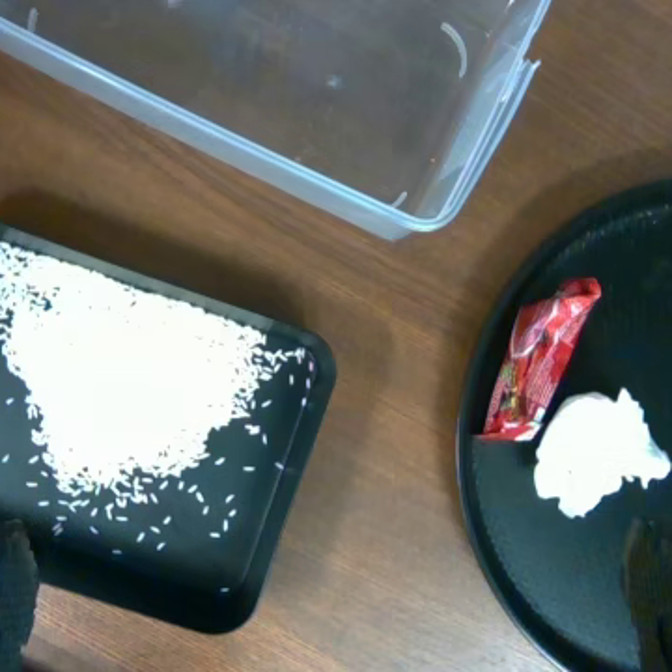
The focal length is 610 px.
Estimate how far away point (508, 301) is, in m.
0.394
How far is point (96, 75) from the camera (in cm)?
29.8
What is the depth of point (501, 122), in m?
0.310
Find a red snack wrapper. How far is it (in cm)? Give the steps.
Location: (549, 320)
Edge pixels: (498, 439), (570, 281)
Size in pixels = √((570 - 498)² + (439 - 281)²) = 174 px
Physical size ≈ 10.9 cm
Depth = focal length · physical size / size in pixels = 610 · 10.9 / 174 = 38.2 cm
